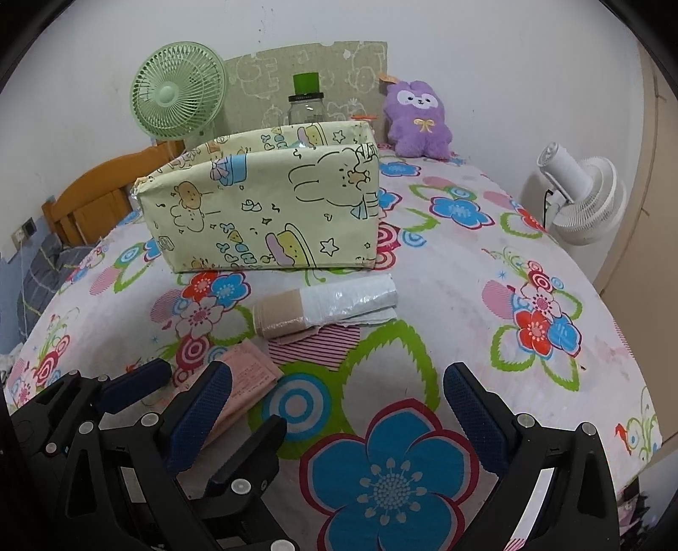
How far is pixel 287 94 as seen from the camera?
495 mm

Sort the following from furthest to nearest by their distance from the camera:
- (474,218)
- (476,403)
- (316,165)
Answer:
(474,218) → (316,165) → (476,403)

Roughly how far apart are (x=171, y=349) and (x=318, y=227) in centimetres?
13.7

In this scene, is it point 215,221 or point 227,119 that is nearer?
point 215,221

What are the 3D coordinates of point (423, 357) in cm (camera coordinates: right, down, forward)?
(5.1, 3.9, 14.4)

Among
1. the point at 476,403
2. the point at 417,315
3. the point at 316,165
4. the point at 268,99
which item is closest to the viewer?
the point at 476,403

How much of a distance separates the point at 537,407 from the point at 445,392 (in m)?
0.07

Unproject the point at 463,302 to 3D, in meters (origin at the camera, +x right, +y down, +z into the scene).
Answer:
(0.091, 0.008, 0.172)

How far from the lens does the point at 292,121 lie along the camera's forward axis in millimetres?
435

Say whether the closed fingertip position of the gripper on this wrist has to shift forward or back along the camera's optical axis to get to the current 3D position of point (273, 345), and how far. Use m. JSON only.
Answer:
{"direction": "forward", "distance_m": 0.027}

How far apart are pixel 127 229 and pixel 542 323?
559mm

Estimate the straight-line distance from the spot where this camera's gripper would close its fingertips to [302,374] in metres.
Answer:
0.03

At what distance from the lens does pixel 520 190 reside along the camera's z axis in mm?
614

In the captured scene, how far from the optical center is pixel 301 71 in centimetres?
45.4

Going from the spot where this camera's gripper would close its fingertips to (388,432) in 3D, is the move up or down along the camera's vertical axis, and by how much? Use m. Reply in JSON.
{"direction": "down", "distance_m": 0.033}

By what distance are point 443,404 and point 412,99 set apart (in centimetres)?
55.9

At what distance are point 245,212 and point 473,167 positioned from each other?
0.46m

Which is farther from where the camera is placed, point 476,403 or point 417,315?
point 417,315

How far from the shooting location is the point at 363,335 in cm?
15.9

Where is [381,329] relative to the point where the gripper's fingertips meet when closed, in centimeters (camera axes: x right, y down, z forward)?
(2.7, -1.2, 3.2)

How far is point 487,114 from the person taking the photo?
0.48 meters

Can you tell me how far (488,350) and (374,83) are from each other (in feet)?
2.04

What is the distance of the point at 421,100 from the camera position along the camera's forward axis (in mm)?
420

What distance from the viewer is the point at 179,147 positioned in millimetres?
538

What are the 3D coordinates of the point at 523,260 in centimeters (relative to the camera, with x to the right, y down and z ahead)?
(17.8, -2.9, 20.3)

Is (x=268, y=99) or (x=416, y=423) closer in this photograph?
(x=416, y=423)

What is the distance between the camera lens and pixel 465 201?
0.977 feet
